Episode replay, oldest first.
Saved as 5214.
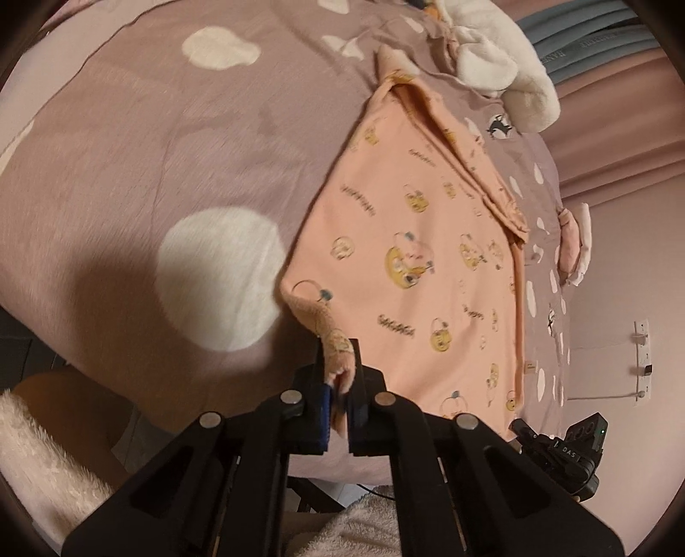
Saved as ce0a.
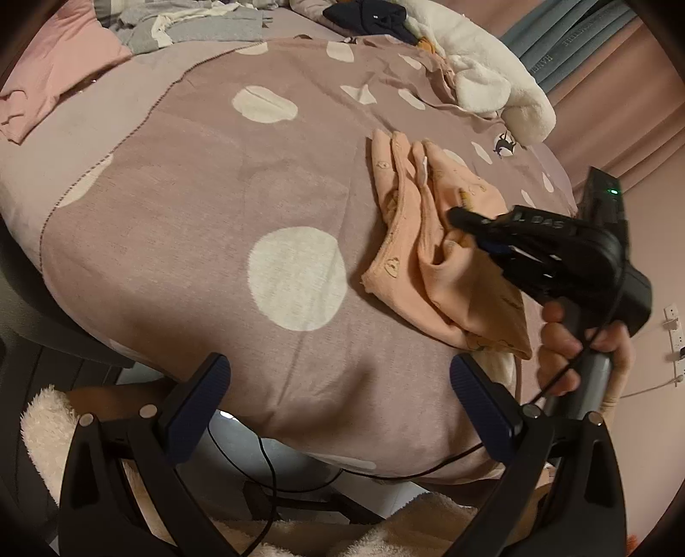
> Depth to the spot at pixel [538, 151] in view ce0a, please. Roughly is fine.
0.80 m.
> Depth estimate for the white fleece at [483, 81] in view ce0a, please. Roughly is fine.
0.44 m.
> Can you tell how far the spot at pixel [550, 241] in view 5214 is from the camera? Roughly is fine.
0.61 m.
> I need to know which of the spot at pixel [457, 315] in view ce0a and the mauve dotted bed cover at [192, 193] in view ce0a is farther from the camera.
The spot at pixel [457, 315] in view ce0a.
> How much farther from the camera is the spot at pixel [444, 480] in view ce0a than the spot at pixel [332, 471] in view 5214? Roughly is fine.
0.05 m.
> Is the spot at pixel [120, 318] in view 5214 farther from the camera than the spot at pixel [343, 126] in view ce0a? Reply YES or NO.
NO.
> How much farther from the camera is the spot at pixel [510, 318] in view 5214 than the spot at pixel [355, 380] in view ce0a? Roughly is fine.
0.14 m.
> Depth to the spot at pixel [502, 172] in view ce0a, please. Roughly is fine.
0.50 m.
